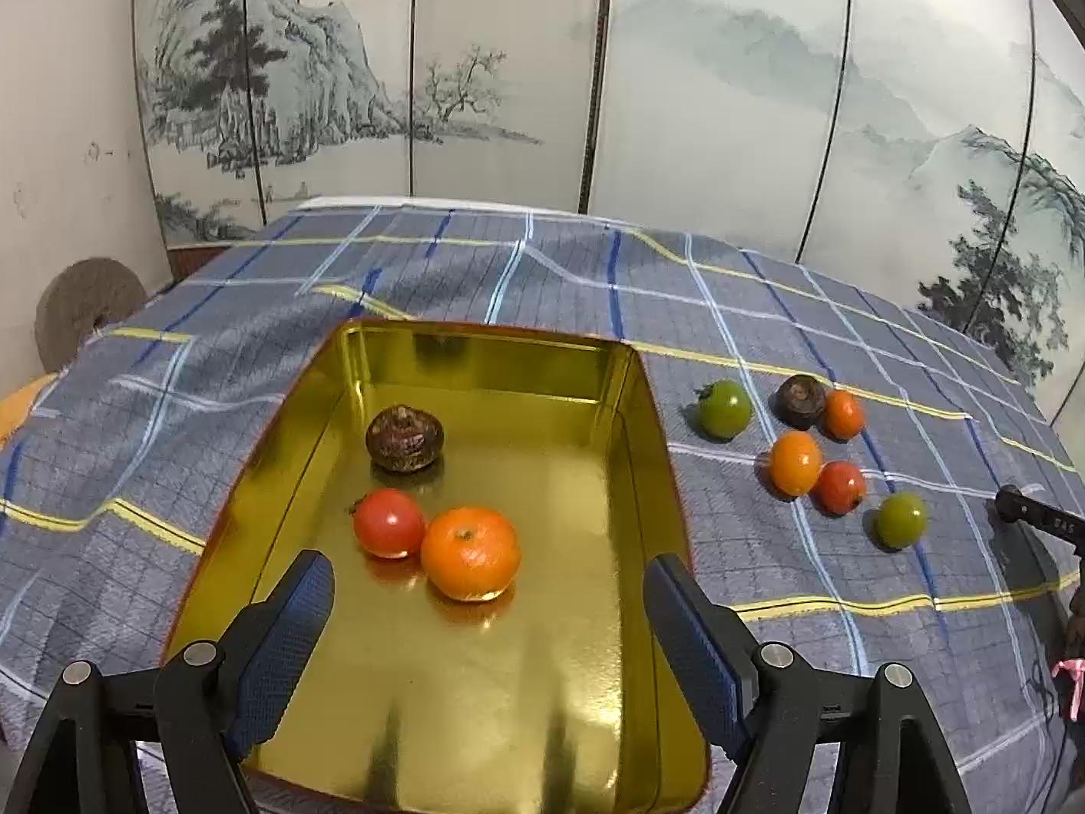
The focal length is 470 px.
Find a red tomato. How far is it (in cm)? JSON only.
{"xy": [389, 522], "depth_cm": 19.2}
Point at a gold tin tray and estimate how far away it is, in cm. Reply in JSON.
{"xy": [646, 463], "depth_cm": 22.2}
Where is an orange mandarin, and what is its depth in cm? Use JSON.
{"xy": [471, 553], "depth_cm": 17.7}
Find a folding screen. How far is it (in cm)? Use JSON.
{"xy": [485, 64], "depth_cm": 80.2}
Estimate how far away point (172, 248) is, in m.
1.369
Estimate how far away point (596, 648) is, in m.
0.180
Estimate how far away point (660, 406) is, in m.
0.296
